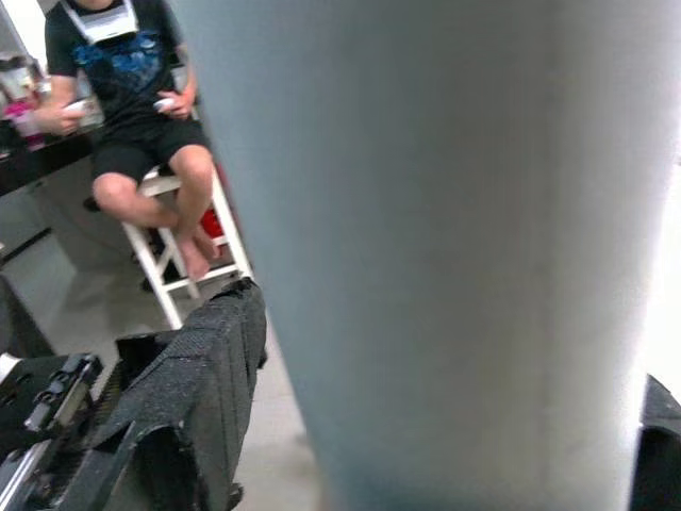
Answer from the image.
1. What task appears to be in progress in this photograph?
Gripping or approaching a smooth object
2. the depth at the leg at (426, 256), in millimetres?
The depth of the leg at (426, 256) is 50 millimeters.
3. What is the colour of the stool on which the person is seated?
The stool is white.
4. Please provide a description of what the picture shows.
A large, smooth, tapered surface fills much of the view between black gripper jaws, while a barefoot person sits on a stool in the background.
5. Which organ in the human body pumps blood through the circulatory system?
The heart
